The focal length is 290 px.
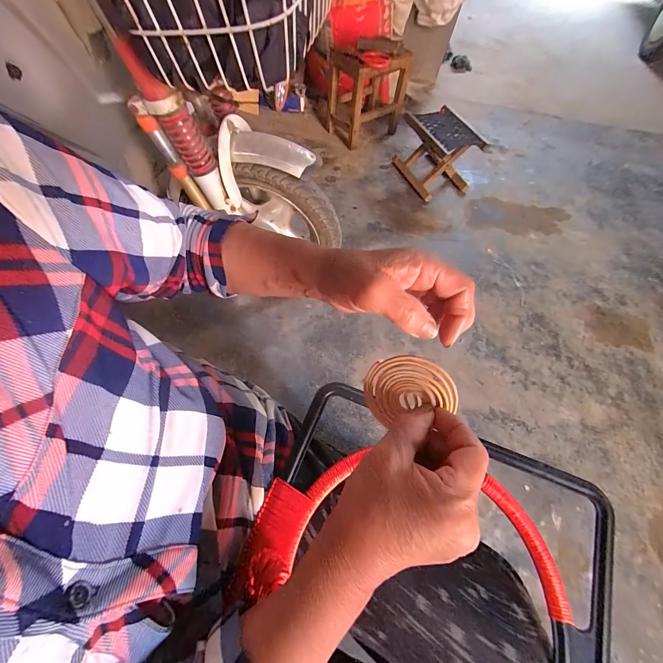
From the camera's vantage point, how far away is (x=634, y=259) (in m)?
1.119

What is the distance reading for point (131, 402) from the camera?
0.681ft

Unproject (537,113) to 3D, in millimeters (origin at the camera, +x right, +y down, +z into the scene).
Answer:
(1090, -1153, 1546)

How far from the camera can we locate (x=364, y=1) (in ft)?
3.798

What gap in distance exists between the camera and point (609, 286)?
1044 mm

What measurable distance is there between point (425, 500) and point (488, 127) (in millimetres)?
1975

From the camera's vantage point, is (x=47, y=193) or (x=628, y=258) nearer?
(x=47, y=193)

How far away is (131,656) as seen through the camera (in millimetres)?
186

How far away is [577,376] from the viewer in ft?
2.849

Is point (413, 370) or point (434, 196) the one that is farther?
point (434, 196)

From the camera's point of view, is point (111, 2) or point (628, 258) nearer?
point (111, 2)

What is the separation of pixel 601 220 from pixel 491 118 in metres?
0.810

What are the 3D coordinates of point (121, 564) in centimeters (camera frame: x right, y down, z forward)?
(-13.1, 14.5, 18.2)

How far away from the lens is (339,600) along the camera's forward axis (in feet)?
0.588

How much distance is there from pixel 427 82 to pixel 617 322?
4.842ft

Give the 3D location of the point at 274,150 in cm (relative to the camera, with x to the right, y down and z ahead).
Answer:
(-11.3, -35.5, 57.3)

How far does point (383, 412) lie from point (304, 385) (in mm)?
585

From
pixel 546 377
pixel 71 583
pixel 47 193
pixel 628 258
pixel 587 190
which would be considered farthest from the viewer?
pixel 587 190

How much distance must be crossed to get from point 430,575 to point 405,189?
1.200 metres

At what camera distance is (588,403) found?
0.831 m

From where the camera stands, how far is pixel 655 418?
83.2 centimetres

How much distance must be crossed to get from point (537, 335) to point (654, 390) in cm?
35.1

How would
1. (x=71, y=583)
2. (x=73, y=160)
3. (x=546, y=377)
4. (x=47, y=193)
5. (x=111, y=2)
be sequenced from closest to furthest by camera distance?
(x=71, y=583) < (x=47, y=193) < (x=73, y=160) < (x=111, y=2) < (x=546, y=377)
